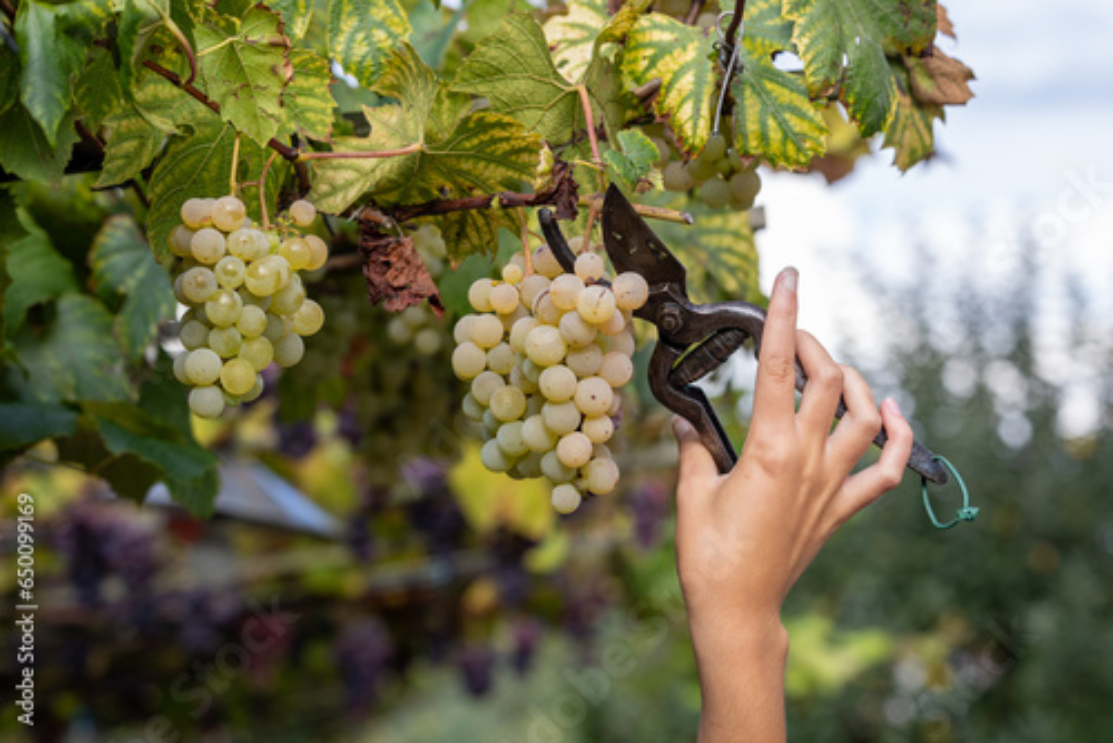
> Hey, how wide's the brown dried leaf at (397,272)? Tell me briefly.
Probably around 2.9 centimetres.
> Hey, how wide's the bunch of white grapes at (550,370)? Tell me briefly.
Probably around 7.9 centimetres.
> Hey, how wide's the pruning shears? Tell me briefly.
Probably around 5.1 centimetres.
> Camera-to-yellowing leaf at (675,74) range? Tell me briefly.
About 72.4 centimetres.
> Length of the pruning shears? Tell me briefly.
It's 21.2 centimetres long.
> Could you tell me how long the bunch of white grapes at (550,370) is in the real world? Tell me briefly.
Best guess, 11.2 centimetres.
